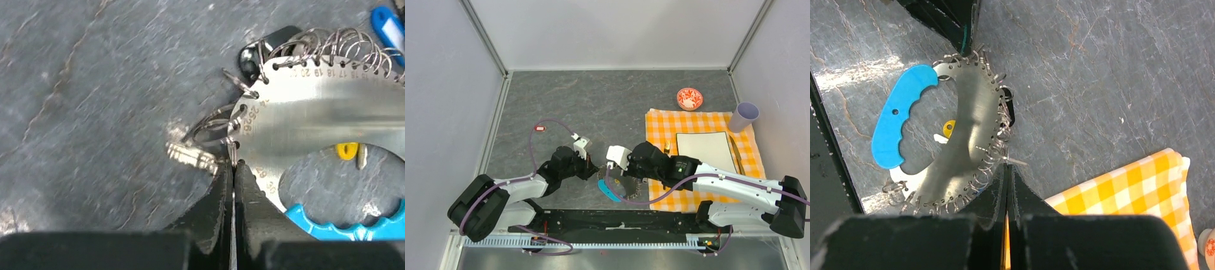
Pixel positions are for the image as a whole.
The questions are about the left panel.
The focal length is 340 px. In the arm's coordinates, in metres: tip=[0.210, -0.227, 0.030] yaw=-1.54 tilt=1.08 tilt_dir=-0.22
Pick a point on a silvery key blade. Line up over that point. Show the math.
Silvery key blade: pixel (190, 156)
Going straight down, the gripper lands at: (217, 174)
Gap right in the image ≈ -0.014 m
Gap up in the image ≈ 0.009 m
Image right, in the arm's axes = (cos(yaw), sin(yaw)) = (cos(-1.54), sin(-1.54)) = (0.031, -1.000)
Image up, in the arm's axes = (-sin(yaw), cos(yaw)) = (1.000, 0.031)
Move = gap right × image right + gap up × image up = -0.014 × (0.031, -1.000) + 0.009 × (1.000, 0.031) = (0.009, 0.014) m
New position = tip + move = (0.210, -0.227) + (0.009, 0.014) = (0.219, -0.213) m
Distance to move = √(0.009² + 0.014²) = 0.017 m
Lined up before moving (within 0.02 m)? 0.017 < 0.02, so yes
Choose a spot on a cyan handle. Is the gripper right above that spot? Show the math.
Cyan handle: pixel (400, 226)
Going straight down, the gripper lands at: (217, 174)
Gap right in the image ≈ 0.119 m
Gap up in the image ≈ -0.032 m
Image right, in the arm's axes = (cos(yaw), sin(yaw)) = (cos(-1.54), sin(-1.54)) = (0.031, -1.000)
Image up, in the arm's axes = (-sin(yaw), cos(yaw)) = (1.000, 0.031)
Move = gap right × image right + gap up × image up = 0.119 × (0.031, -1.000) + (-0.032) × (1.000, 0.031) = (-0.028, -0.120) m
New position = tip + move = (0.210, -0.227) + (-0.028, -0.120) = (0.182, -0.347) m
Distance to move = √((-0.028)² + (-0.120)²) = 0.123 m
Lined up (within 0.02 m)? 0.123 ≥ 0.02, so no
